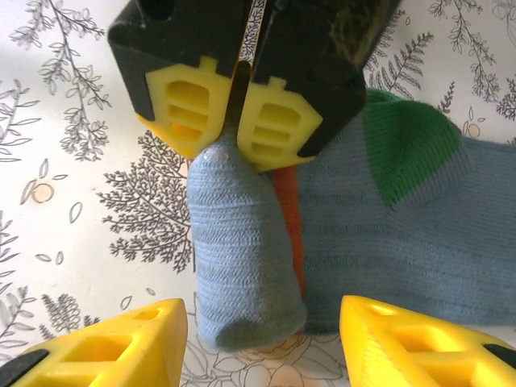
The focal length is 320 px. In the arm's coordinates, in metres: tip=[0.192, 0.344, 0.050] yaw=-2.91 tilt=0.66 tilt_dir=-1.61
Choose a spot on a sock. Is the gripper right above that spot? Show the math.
Sock: at (251, 306)
Going straight down, the gripper lands at: (261, 310)
Offset right in the image ≈ -0.003 m
Offset up in the image ≈ 0.002 m
Image right, in the arm's axes = (cos(yaw), sin(yaw)) = (cos(-2.91), sin(-2.91)) = (-0.973, -0.230)
Image up, in the arm's axes = (-sin(yaw), cos(yaw)) = (0.230, -0.973)
Move = offset right · image right + offset up · image up = -0.003 · (-0.973, -0.230) + 0.002 · (0.230, -0.973) = (0.003, -0.001) m
New position = tip + move = (0.192, 0.344) + (0.003, -0.001) = (0.195, 0.343) m
Distance to move = √(0.003² + (-0.001)²) = 0.003 m
Lined up (within 0.02 m)? 0.003 < 0.02, so yes
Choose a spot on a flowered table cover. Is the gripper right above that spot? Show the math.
Flowered table cover: at (95, 245)
Going straight down, the gripper lands at: (261, 310)
Offset right in the image ≈ -0.059 m
Offset up in the image ≈ 0.022 m
Image right, in the arm's axes = (cos(yaw), sin(yaw)) = (cos(-2.91), sin(-2.91)) = (-0.973, -0.230)
Image up, in the arm's axes = (-sin(yaw), cos(yaw)) = (0.230, -0.973)
Move = offset right · image right + offset up · image up = -0.059 · (-0.973, -0.230) + 0.022 · (0.230, -0.973) = (0.062, -0.008) m
New position = tip + move = (0.192, 0.344) + (0.062, -0.008) = (0.254, 0.336) m
Distance to move = √(0.062² + (-0.008)²) = 0.063 m
Lined up (within 0.02 m)? 0.063 ≥ 0.02, so no
